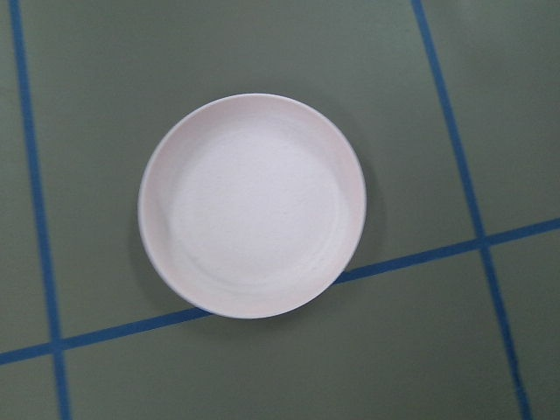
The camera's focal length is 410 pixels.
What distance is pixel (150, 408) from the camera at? 14.2 inches
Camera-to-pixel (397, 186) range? 15.8 inches
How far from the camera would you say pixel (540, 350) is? 15.2 inches
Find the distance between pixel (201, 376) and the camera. 14.5 inches
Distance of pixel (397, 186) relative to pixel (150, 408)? 12.1 inches
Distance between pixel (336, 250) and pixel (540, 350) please 8.6 inches
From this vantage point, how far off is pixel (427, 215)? 15.7 inches
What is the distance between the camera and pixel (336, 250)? 14.8 inches
